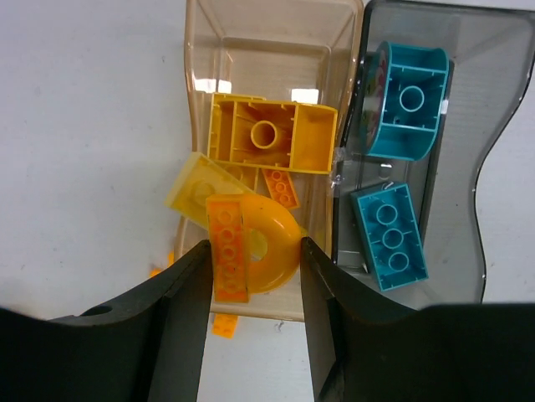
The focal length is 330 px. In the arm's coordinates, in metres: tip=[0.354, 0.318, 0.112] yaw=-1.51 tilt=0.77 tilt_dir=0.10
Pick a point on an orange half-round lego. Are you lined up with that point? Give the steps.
Orange half-round lego: at (230, 251)
Where the gripper would land if lowered straight down: (257, 246)
Gap right in the image ≈ -0.010 m
Gap up in the image ≈ 0.001 m
Image right, in the arm's axes = (cos(yaw), sin(yaw)) = (cos(-1.51), sin(-1.51)) = (0.061, -0.998)
Image up, in the arm's axes = (-sin(yaw), cos(yaw)) = (0.998, 0.061)
Move = gap right × image right + gap up × image up = -0.010 × (0.061, -0.998) + 0.001 × (0.998, 0.061) = (0.000, 0.010) m
New position = tip + move = (0.354, 0.318) + (0.000, 0.010) = (0.354, 0.328) m
Distance to move = √(0.000² + 0.010²) = 0.010 m
Lined up (within 0.02 m)? 0.010 < 0.02, so yes
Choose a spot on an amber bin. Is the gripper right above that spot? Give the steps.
Amber bin: at (194, 50)
Where the gripper would land if lowered straight down: (257, 246)
Gap right in the image ≈ -0.045 m
Gap up in the image ≈ 0.111 m
Image right, in the arm's axes = (cos(yaw), sin(yaw)) = (cos(-1.51), sin(-1.51)) = (0.061, -0.998)
Image up, in the arm's axes = (-sin(yaw), cos(yaw)) = (0.998, 0.061)
Move = gap right × image right + gap up × image up = -0.045 × (0.061, -0.998) + 0.111 × (0.998, 0.061) = (0.108, 0.052) m
New position = tip + move = (0.354, 0.318) + (0.108, 0.052) = (0.462, 0.370) m
Distance to move = √(0.108² + 0.052²) = 0.120 m
Lined up (within 0.02 m)? 0.120 ≥ 0.02, so no
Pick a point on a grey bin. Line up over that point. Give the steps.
Grey bin: at (493, 126)
Where the gripper would land if lowered straight down: (257, 246)
Gap right in the image ≈ 0.151 m
Gap up in the image ≈ 0.061 m
Image right, in the arm's axes = (cos(yaw), sin(yaw)) = (cos(-1.51), sin(-1.51)) = (0.061, -0.998)
Image up, in the arm's axes = (-sin(yaw), cos(yaw)) = (0.998, 0.061)
Move = gap right × image right + gap up × image up = 0.151 × (0.061, -0.998) + 0.061 × (0.998, 0.061) = (0.070, -0.147) m
New position = tip + move = (0.354, 0.318) + (0.070, -0.147) = (0.424, 0.171) m
Distance to move = √(0.070² + (-0.147)²) = 0.163 m
Lined up before moving (within 0.02 m)? 0.163 ≥ 0.02, so no
